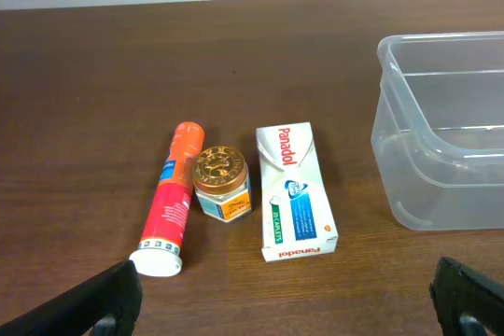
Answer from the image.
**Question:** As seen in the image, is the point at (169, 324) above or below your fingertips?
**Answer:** below

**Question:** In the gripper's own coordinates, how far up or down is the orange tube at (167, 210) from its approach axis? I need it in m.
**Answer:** down 0.053 metres

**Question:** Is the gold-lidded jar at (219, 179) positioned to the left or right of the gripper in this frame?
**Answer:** left

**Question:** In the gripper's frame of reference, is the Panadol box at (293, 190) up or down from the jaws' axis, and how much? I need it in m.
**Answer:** down 0.043 metres

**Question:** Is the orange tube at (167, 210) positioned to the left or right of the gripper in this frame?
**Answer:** left

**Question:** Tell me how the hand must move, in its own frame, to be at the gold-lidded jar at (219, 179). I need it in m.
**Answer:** left 0.050 metres, then down 0.031 metres, then forward 0.121 metres

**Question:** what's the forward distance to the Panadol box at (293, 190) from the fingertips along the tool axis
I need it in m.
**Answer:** 0.126 metres

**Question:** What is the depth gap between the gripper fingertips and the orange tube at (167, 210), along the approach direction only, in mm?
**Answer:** 114 millimetres

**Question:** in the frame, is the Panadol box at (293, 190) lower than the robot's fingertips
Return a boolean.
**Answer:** false

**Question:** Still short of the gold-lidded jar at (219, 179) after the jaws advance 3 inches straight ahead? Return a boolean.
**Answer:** true

